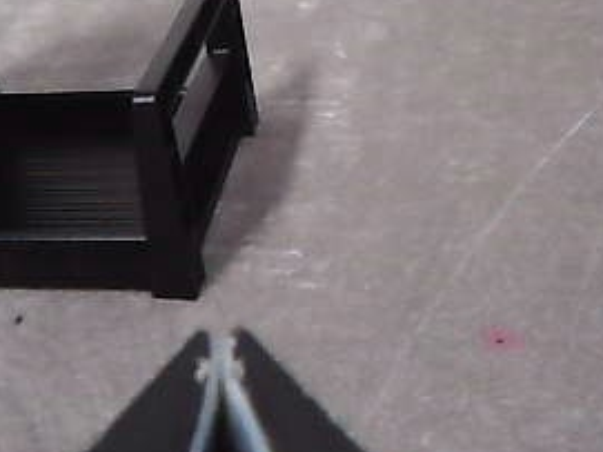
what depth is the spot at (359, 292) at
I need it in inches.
13.2 inches
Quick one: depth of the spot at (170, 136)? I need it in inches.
12.3 inches
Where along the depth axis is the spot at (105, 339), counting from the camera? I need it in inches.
13.0 inches
